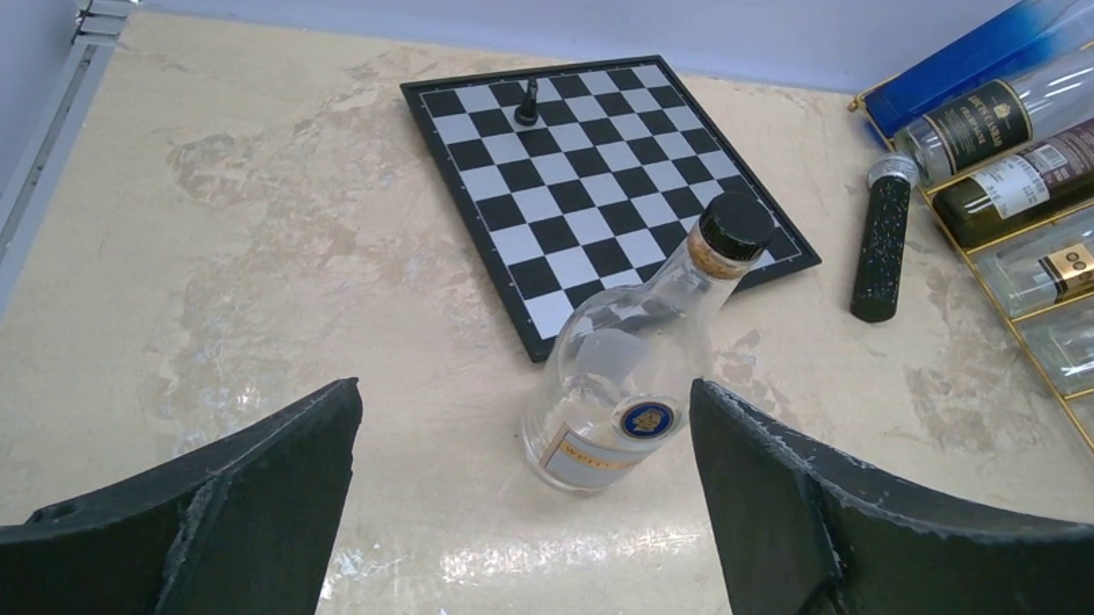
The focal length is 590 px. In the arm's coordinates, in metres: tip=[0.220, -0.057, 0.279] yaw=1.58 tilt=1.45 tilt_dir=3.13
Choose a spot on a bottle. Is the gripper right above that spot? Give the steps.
Bottle: at (629, 357)
Spot straight below the gripper: (447, 571)
Offset right in the image ~ 0.070 m
Offset up in the image ~ 0.073 m
Image right, in the arm's axes = (cos(yaw), sin(yaw)) = (cos(1.58), sin(1.58)) = (-0.009, 1.000)
Image up, in the arm's axes = (-sin(yaw), cos(yaw)) = (-1.000, -0.009)
Move = offset right * image right + offset up * image up = 0.070 * (-0.009, 1.000) + 0.073 * (-1.000, -0.009) = (-0.074, 0.069) m
Goal = tip + move = (0.220, -0.057) + (-0.074, 0.069) = (0.146, 0.012) m
Length of the move = sqrt((-0.074)**2 + 0.069**2) = 0.101 m
Lined up (within 0.02 m)? 0.101 >= 0.02, so no
